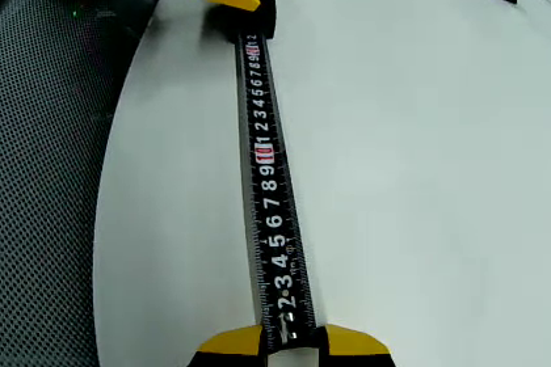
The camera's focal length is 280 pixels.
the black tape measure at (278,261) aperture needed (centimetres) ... 2
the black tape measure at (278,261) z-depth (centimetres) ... 12
